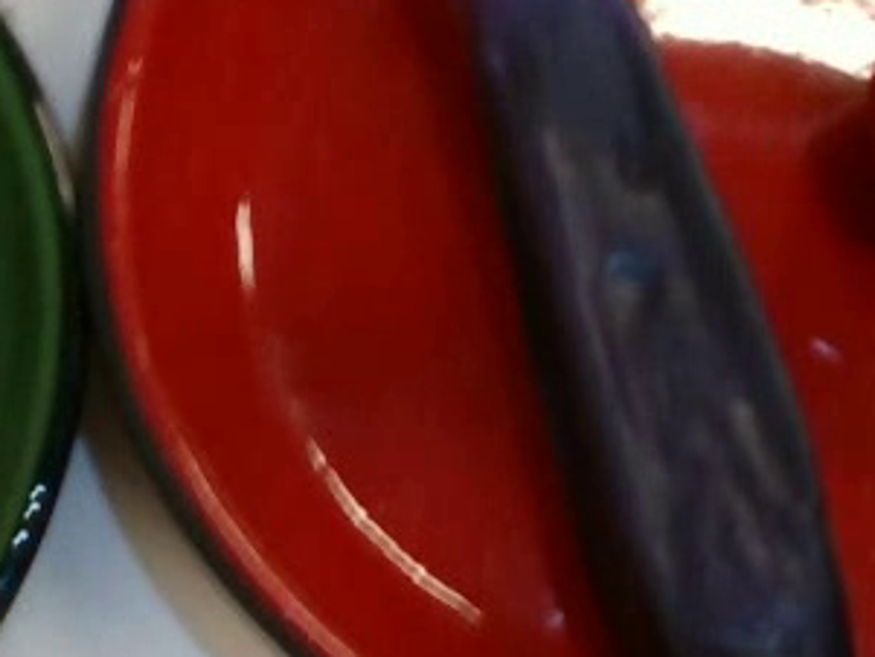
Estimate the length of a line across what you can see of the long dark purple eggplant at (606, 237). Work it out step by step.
Actual size ≈ 3.9 cm
Edge pixels: (516, 261), (721, 207)
Apparent size = √((721 - 516)² + (261 - 207)²) = 212 px
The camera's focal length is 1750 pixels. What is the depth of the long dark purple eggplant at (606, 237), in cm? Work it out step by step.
Distance = focal length × actual size / apparent size = 1750 × 3.9 / 212 = 32.2 cm
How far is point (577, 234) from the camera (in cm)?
32.2
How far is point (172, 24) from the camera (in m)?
0.337
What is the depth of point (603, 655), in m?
0.330
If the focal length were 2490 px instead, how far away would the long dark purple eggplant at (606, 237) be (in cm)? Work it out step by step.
Distance = focal length × actual size / apparent size = 2490 × 3.9 / 212 = 45.8 cm
